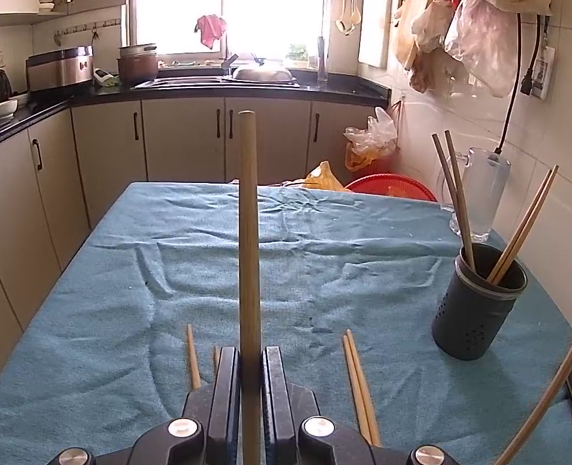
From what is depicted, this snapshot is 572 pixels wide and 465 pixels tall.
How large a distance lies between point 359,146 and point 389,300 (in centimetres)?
103.8

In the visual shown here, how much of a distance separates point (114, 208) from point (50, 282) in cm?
105.9

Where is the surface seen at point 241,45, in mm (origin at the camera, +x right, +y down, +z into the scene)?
(-231, -1093, 1857)

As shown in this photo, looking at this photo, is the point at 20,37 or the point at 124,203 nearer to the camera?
the point at 124,203

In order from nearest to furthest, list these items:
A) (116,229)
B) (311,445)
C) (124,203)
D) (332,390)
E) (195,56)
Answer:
(311,445)
(332,390)
(116,229)
(124,203)
(195,56)

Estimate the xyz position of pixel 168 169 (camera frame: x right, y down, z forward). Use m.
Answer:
(-0.533, -0.298, 1.562)

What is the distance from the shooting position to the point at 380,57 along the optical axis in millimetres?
1474

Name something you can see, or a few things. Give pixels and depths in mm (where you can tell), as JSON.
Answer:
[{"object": "glass mug", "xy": [481, 196]}, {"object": "dark holder cup", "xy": [480, 308], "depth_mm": 301}, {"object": "single bamboo chopstick", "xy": [248, 251], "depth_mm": 114}, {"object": "desk", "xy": [115, 320], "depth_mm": 331}]

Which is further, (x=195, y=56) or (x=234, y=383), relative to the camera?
(x=195, y=56)

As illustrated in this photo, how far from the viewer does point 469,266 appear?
1.060 feet

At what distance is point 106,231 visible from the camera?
47.6cm

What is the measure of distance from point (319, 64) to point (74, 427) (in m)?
1.966

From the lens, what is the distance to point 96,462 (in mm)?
59

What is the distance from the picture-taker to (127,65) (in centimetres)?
159.7

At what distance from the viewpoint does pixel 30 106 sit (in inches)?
48.19

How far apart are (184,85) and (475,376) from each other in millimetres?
1519

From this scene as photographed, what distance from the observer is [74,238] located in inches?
58.97

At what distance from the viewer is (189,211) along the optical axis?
555 mm
